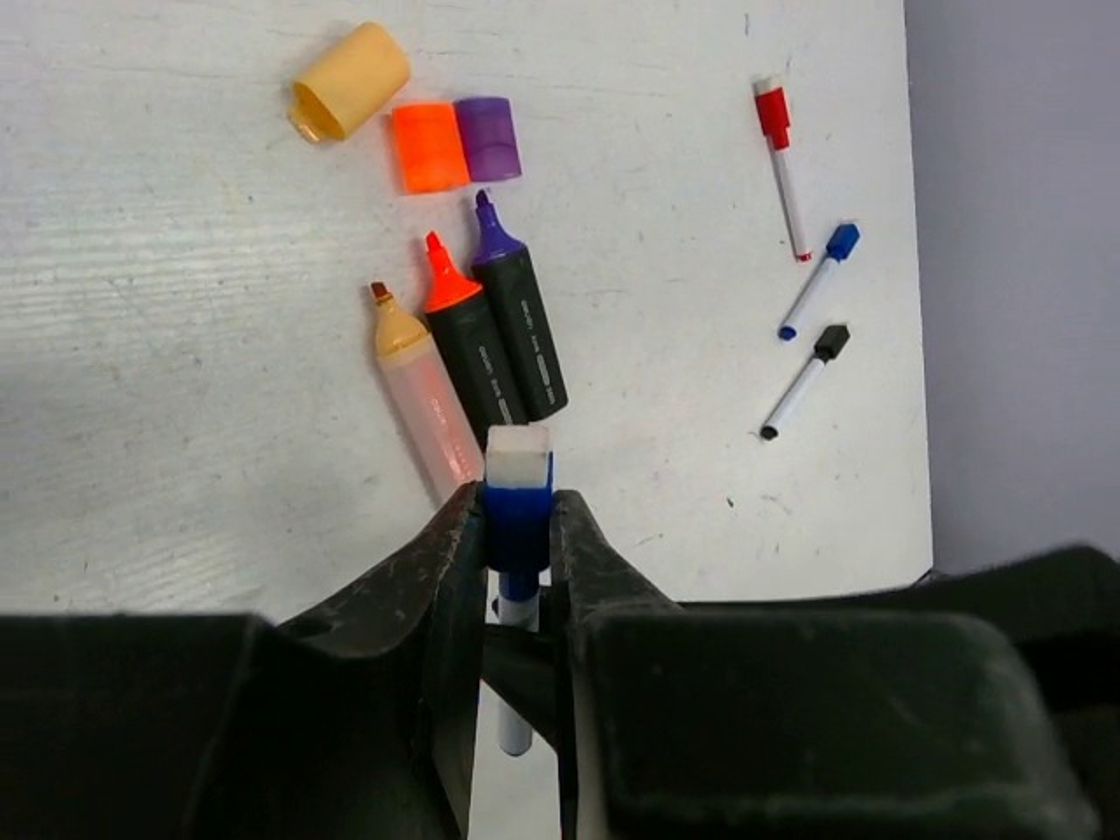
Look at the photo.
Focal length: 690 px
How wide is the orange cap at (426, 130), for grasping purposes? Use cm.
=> About 2.5 cm.
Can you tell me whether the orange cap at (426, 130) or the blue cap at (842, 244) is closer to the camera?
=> The orange cap sits closer.
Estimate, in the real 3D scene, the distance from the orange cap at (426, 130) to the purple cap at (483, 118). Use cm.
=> About 2.8 cm.
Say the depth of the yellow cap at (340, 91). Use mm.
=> The depth is 232 mm.
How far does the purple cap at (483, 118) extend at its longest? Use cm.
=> I'd guess 3.2 cm.
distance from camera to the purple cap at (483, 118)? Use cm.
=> Looks like 27.3 cm.
